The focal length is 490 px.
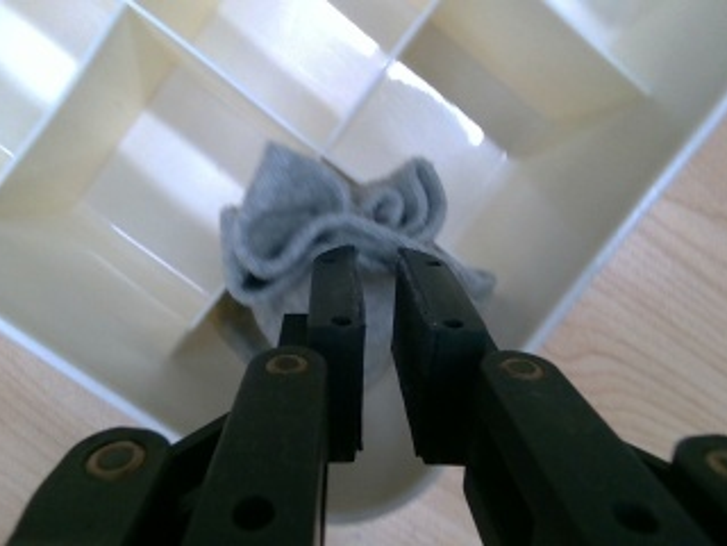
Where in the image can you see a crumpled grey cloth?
(332, 214)

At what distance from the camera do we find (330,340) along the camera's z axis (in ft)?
0.25

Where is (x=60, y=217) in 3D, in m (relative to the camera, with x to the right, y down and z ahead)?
(-0.095, -0.018, 0.149)

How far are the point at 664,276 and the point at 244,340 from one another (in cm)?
15.7

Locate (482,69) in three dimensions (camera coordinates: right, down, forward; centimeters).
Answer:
(4.0, -6.9, 16.9)

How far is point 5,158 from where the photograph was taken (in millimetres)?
151

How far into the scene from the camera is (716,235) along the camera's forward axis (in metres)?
0.19

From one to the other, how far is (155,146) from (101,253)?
0.04 meters

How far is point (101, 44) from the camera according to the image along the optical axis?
11.1 cm

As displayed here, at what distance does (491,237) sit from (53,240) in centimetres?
12.8

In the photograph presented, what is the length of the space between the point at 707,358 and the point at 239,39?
0.687 ft

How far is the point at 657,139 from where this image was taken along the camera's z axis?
0.11 m

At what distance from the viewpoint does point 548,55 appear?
0.468 ft

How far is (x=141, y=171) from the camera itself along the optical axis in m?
0.16

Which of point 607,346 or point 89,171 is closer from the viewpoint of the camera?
point 89,171

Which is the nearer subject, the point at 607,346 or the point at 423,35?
the point at 423,35

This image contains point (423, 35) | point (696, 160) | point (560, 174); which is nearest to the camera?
point (560, 174)

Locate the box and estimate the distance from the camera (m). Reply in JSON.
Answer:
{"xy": [60, 146], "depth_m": 0.125}

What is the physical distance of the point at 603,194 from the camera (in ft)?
0.38
